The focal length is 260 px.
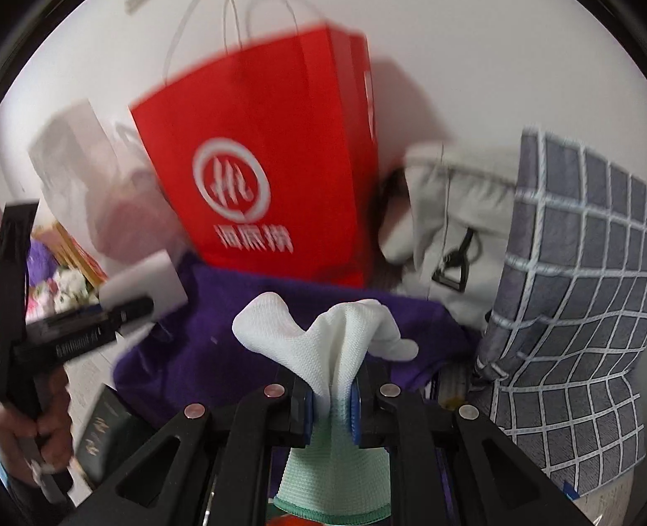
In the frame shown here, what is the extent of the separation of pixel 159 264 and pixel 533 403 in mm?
366

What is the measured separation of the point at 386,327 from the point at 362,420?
6.3 centimetres

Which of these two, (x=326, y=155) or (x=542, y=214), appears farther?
(x=326, y=155)

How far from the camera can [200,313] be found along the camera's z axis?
1.029 feet

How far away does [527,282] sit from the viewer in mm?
124

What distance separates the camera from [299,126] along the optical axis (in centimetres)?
16.9

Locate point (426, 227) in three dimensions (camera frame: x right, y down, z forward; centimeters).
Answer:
(9.1, -3.2, 21.5)

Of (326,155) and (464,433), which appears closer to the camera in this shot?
(464,433)

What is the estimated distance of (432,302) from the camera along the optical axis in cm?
23.2

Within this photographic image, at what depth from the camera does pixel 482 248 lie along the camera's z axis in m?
0.186

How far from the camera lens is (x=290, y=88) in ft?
0.490

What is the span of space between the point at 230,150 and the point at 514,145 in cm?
30.1

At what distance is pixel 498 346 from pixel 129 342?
453mm

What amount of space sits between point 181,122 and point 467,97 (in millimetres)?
288

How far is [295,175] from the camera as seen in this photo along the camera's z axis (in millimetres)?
198

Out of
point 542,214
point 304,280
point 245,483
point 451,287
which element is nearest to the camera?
point 245,483

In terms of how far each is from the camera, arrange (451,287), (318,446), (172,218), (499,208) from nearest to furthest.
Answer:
1. (318,446)
2. (499,208)
3. (451,287)
4. (172,218)

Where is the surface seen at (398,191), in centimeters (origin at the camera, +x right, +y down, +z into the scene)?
(7.7, -7.4, 25.1)

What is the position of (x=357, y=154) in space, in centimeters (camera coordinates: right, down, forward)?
(2.7, -8.8, 19.5)

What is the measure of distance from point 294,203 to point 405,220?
0.346 ft

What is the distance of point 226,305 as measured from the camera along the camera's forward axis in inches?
12.23

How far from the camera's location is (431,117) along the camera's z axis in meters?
0.233

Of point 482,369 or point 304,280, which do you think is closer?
point 482,369
